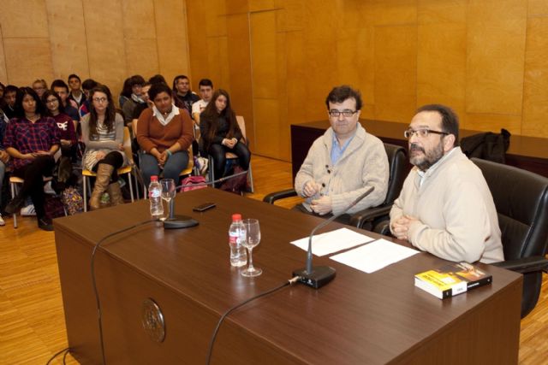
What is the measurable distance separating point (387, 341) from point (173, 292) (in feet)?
2.67

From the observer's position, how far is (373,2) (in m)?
6.03

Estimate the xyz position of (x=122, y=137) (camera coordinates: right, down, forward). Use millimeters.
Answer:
(-1595, -479, 5664)

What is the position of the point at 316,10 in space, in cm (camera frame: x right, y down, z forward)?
(54, -219, 683)

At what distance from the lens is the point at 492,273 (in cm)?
190

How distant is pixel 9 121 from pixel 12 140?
0.65ft

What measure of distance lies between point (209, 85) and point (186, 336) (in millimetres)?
5262

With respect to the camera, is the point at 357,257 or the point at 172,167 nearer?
the point at 357,257

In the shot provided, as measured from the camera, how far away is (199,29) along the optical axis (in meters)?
9.14

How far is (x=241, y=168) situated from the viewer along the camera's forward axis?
6.02m

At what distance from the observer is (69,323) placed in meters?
2.92

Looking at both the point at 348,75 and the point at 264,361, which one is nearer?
the point at 264,361

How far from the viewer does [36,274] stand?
13.7 feet

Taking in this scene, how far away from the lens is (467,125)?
5324 mm

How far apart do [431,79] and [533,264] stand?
382cm

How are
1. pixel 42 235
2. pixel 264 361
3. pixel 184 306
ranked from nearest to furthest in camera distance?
pixel 264 361 < pixel 184 306 < pixel 42 235

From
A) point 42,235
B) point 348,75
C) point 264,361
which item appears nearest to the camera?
point 264,361

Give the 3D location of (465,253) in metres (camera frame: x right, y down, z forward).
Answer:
(0.73, 0.27, 2.04)

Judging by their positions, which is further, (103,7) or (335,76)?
(103,7)

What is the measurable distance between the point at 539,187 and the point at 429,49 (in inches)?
145

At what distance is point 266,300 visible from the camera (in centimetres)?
178

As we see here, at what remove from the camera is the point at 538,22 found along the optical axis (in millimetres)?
4617

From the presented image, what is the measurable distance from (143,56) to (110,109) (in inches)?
146
